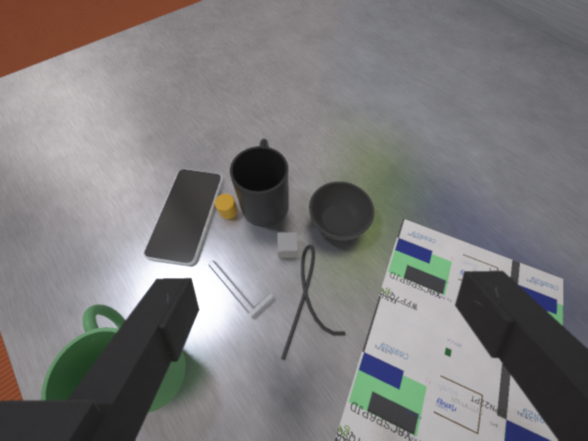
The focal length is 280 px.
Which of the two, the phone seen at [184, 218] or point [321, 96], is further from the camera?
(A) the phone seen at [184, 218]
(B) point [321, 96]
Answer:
(B) point [321, 96]
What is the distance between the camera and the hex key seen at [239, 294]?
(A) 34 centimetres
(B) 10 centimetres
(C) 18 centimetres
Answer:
(A) 34 centimetres
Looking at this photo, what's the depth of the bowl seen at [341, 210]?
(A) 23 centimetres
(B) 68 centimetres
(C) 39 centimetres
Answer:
(C) 39 centimetres
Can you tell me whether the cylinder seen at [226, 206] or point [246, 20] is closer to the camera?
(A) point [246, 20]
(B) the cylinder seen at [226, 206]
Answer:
(B) the cylinder seen at [226, 206]
